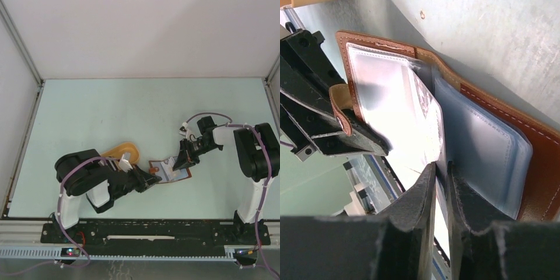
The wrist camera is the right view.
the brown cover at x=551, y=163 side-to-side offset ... right: 4.0 cm
